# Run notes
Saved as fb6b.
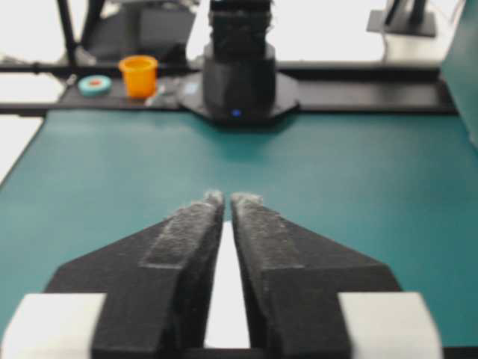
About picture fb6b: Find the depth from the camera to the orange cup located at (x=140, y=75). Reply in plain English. The orange cup located at (x=140, y=75) appears at a camera distance of 873 millimetres.
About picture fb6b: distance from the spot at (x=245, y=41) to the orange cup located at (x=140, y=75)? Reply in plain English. The distance of the spot at (x=245, y=41) from the orange cup located at (x=140, y=75) is about 222 millimetres.
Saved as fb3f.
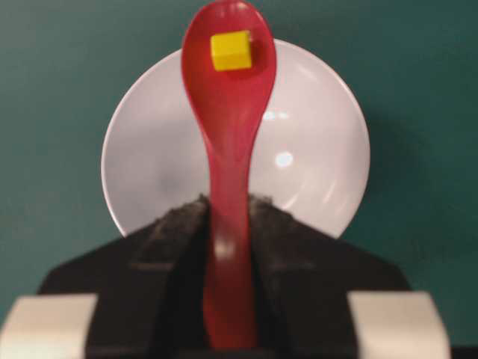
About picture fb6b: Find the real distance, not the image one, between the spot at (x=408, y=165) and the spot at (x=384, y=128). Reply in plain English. A straight line from the spot at (x=408, y=165) to the spot at (x=384, y=128) would be 114 millimetres long.
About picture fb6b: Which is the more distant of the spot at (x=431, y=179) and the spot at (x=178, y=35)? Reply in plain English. Seen from the camera, of the spot at (x=431, y=179) and the spot at (x=178, y=35) the further one is the spot at (x=178, y=35).
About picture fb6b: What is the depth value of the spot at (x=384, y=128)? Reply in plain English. Relative to the camera, the spot at (x=384, y=128) sits at a depth of 785 millimetres.
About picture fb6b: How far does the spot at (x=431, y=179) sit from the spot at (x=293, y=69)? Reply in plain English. Going straight from the spot at (x=293, y=69) to the spot at (x=431, y=179) covers 401 millimetres.
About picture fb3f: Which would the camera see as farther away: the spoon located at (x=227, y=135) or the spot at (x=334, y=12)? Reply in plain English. Of the pair the spoon located at (x=227, y=135) and the spot at (x=334, y=12), the one farther out is the spot at (x=334, y=12).
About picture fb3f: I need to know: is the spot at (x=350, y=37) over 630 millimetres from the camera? no
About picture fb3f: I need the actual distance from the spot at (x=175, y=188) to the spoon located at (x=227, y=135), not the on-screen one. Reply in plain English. The spot at (x=175, y=188) and the spoon located at (x=227, y=135) are 170 millimetres apart.
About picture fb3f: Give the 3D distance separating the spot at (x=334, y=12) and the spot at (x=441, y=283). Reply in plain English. The straight-line distance between the spot at (x=334, y=12) and the spot at (x=441, y=283) is 212 millimetres.
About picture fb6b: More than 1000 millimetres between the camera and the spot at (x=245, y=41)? no
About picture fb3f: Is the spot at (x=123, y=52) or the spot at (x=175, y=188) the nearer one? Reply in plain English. Of the spot at (x=123, y=52) and the spot at (x=175, y=188), the shallower in depth is the spot at (x=175, y=188).
